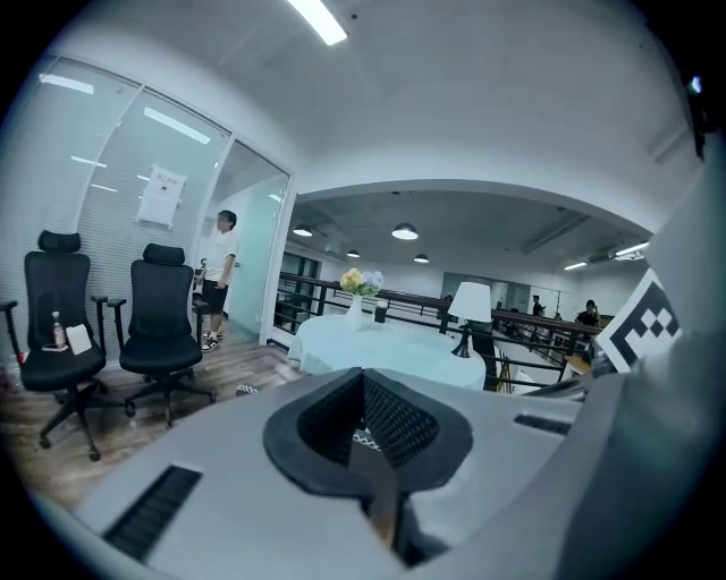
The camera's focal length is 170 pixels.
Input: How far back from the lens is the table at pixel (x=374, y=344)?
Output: 2.5 feet
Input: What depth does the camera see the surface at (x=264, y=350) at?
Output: 6.3 feet
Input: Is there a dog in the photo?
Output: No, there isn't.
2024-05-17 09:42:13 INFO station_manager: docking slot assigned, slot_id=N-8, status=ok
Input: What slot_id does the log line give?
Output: N-8
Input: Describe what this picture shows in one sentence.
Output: A wide-angle view from a gripper shows an indoor space with two black office chairs by a glass wall, a person standing in a doorway, and a cloth-covered table with flowers and a lamp near a railing.
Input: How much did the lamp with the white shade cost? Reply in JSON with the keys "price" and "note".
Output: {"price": null, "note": "The lamp's price can't be told from the photo."}
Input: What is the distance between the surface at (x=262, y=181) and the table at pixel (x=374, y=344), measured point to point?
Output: 8.5 feet
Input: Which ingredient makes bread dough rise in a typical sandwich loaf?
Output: Yeast
